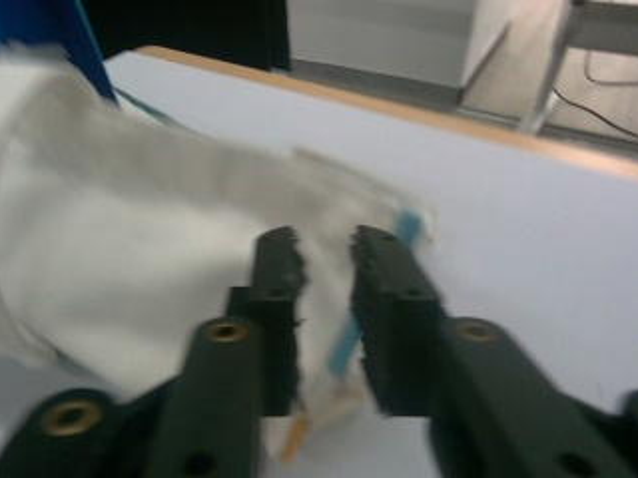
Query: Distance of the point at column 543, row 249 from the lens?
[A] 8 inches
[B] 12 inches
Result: [B] 12 inches
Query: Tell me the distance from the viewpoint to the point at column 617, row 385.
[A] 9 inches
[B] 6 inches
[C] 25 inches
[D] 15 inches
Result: [A] 9 inches
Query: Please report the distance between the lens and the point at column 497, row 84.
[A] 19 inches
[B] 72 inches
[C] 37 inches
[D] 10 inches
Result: [B] 72 inches
